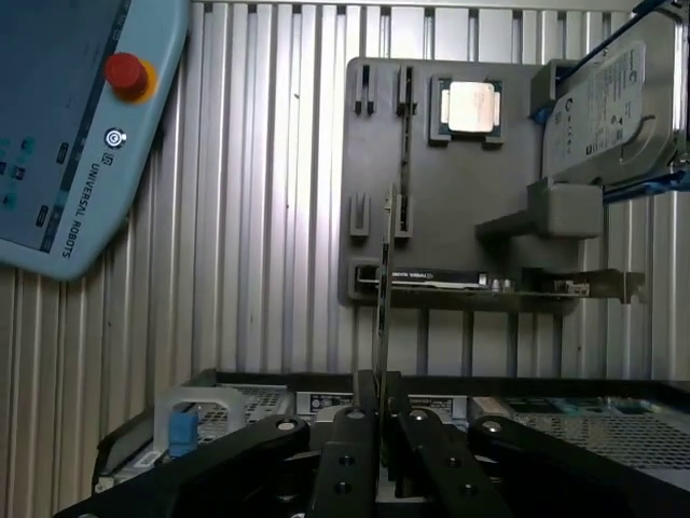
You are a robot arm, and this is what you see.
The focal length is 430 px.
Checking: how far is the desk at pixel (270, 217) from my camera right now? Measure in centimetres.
37.7 centimetres
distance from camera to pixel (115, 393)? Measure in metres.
0.371 metres
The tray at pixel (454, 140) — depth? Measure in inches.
14.5 inches
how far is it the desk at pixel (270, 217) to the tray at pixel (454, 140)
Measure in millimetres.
174 millimetres
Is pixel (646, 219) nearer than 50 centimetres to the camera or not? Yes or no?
yes
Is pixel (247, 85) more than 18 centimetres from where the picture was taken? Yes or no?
yes
